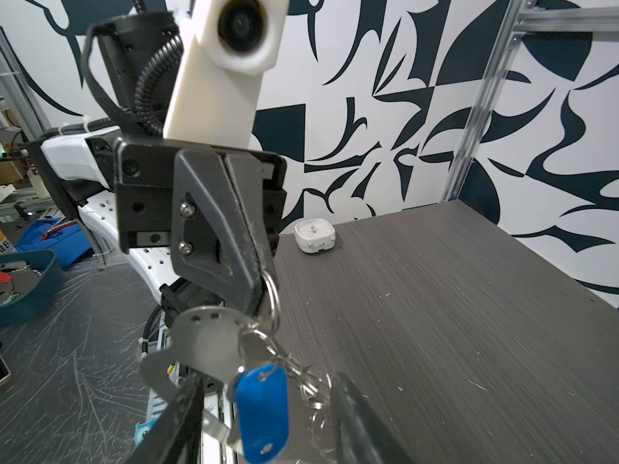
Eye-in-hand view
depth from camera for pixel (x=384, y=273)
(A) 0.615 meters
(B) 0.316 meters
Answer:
A
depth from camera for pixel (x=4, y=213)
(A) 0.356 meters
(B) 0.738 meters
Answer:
B
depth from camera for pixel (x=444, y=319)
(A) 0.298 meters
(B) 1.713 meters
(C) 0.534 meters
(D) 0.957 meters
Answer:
C
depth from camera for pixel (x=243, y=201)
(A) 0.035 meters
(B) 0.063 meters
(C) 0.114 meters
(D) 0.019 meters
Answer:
C
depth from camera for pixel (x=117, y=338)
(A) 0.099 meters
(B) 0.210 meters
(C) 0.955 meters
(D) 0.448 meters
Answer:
D
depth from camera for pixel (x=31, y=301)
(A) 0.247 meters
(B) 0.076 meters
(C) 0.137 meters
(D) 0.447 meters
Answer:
D
